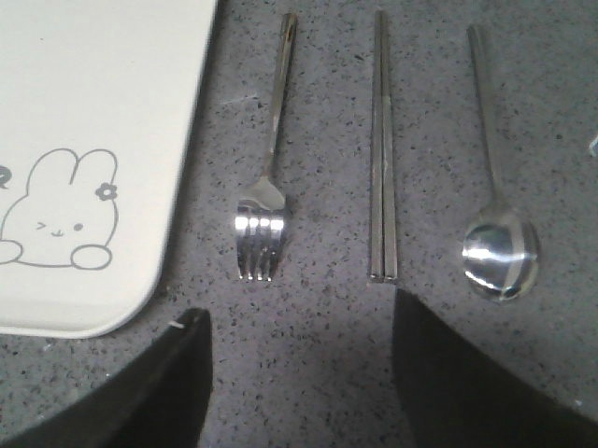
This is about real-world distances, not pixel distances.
The segment joining point x=547, y=240 and point x=401, y=287 has a length of 7.9 cm.
Of the pair point x=358, y=253 and point x=34, y=77, the one farther out is point x=34, y=77.
In camera coordinates, point x=313, y=305 has a depth of 22.3 cm.
The straight-line distance between point x=358, y=253 and point x=30, y=335 is 15.8 cm.
The distance of point x=34, y=77 from point x=313, y=305 is about 22.4 cm.
